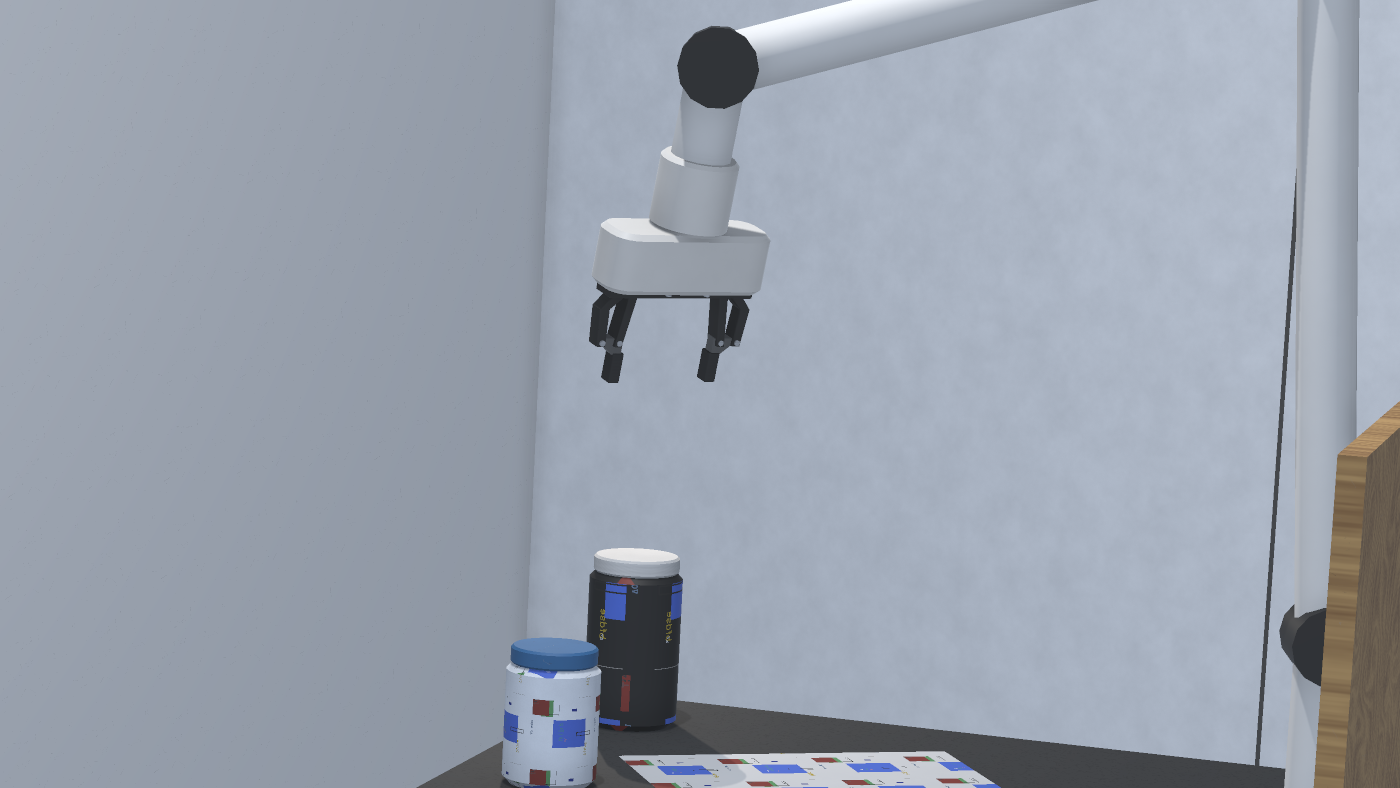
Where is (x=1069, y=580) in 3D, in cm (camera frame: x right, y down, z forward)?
(58.0, 29.3, 578.6)

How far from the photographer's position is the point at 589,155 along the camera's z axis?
251.09 inches

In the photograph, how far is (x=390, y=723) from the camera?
20.661 ft

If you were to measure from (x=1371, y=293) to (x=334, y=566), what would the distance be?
1.811 m

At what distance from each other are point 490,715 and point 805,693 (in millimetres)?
651

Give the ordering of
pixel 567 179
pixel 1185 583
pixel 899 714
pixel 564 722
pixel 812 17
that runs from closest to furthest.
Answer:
pixel 812 17 < pixel 564 722 < pixel 1185 583 < pixel 899 714 < pixel 567 179

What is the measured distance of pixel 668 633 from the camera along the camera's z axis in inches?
128.13

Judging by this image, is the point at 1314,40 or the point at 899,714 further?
the point at 899,714

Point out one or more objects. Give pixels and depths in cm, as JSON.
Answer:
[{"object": "jar", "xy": [551, 714], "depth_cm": 299.7}]

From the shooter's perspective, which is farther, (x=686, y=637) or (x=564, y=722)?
(x=686, y=637)

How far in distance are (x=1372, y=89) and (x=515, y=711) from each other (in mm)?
2729

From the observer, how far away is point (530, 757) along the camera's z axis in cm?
300.4

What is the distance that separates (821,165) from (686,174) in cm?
331.3

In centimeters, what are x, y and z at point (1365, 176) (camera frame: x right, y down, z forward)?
(97.6, -31.9, 540.7)

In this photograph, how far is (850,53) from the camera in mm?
2748

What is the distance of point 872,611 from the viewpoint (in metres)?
6.040

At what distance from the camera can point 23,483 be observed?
5.614 meters

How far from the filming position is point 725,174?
2.759m
